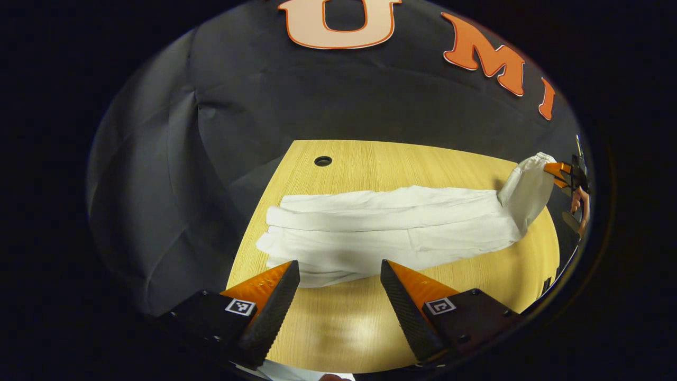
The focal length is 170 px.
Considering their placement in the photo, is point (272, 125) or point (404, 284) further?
point (272, 125)

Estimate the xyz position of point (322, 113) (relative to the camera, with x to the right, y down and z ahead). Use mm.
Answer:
(-42, -249, 411)

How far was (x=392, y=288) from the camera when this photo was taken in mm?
107

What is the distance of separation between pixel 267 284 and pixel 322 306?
0.179 m

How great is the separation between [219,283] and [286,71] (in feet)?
2.894

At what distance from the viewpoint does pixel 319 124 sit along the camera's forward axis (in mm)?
446

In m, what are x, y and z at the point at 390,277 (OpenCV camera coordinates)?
(0.043, 0.077, 0.118)

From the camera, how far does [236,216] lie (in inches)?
22.28

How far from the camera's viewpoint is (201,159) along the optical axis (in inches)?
15.14

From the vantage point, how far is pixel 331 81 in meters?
0.327

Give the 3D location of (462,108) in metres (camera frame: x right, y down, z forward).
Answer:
(0.350, -0.272, 0.318)

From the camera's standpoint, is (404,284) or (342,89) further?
(342,89)

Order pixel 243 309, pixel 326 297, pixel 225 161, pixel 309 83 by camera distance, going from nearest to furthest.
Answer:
pixel 243 309, pixel 326 297, pixel 309 83, pixel 225 161

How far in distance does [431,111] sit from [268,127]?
0.475 meters

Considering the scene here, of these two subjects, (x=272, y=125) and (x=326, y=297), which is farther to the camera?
(x=272, y=125)

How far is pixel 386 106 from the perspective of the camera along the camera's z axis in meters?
0.370

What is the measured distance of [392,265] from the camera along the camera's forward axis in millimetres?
130

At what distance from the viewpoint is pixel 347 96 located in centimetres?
36.0

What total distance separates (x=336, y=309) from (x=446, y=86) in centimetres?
58.6

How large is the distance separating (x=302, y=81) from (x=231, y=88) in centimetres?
20.0

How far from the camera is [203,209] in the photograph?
43.1cm

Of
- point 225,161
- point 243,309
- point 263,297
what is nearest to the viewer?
point 243,309

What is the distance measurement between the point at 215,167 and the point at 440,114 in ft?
2.297
